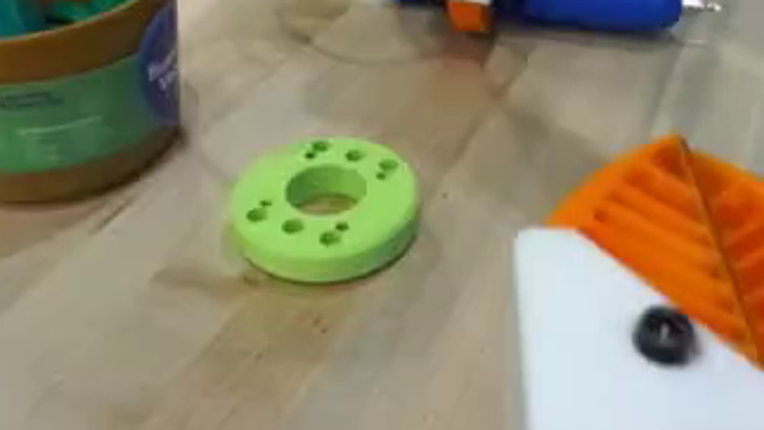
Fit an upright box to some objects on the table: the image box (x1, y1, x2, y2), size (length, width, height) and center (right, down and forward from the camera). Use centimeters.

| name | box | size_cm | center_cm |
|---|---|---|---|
| lime green plastic disc | [227, 137, 419, 284] | [8.6, 8.0, 2.2] | [-2.5, 0.0, 41.6] |

